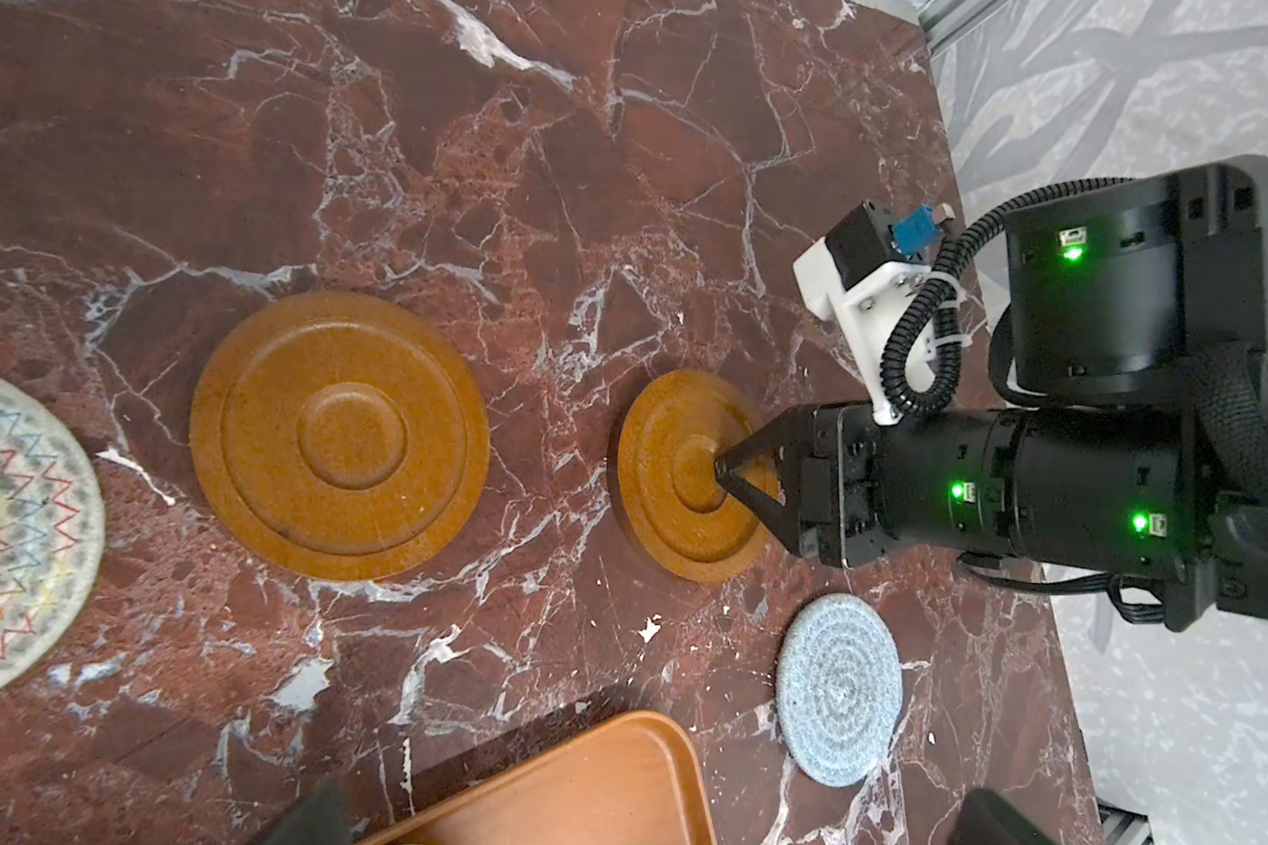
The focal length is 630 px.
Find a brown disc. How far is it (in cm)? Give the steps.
Pixel: (336, 414)
Edges: (295, 569), (385, 302)
Apparent span = √((385 - 295)² + (569 - 302)²) = 282 px
True span ≈ 10.6 cm
Depth = focal length · true span / apparent span = 630 · 10.6 / 282 = 23.7 cm
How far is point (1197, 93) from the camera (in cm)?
47.9
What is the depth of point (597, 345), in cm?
33.0
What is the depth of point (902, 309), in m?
0.268
